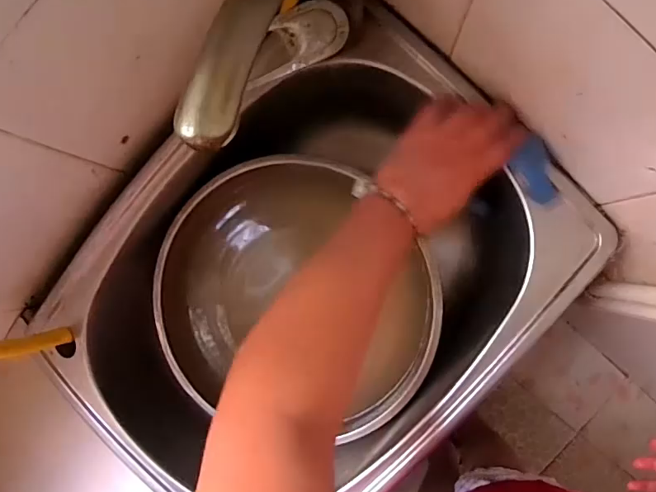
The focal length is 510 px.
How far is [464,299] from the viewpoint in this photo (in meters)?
0.55

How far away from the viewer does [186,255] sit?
539 mm

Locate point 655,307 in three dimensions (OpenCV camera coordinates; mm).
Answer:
(315, 68, 419)

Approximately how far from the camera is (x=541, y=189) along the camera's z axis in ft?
1.37

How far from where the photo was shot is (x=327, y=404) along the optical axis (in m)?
0.30

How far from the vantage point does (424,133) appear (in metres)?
0.40

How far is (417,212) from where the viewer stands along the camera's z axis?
0.41 m

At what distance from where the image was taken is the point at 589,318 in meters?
1.05

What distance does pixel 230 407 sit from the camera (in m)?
0.28

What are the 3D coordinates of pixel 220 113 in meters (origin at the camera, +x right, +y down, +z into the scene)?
(-0.047, -0.054, 0.206)

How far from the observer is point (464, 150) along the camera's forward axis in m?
0.39

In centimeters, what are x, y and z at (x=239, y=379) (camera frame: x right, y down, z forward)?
(-5.4, 7.8, 29.2)

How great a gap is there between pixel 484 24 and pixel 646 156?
0.15m
